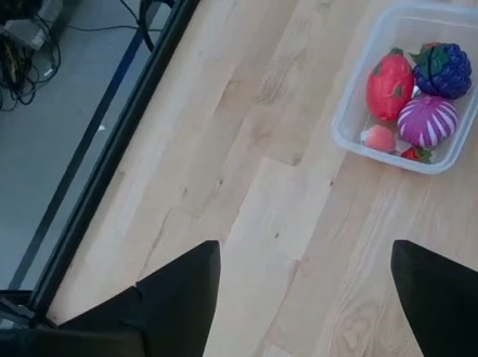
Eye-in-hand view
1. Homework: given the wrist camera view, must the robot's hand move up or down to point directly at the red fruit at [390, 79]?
Up
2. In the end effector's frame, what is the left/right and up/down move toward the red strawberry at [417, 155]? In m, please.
Right 0.127 meters; down 0.022 meters
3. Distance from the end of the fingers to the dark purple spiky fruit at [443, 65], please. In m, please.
0.297 meters
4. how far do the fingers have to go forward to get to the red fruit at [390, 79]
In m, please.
0.271 meters
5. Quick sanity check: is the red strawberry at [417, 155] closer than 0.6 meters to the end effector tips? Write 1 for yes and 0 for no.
1
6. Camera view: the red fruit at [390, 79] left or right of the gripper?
Right
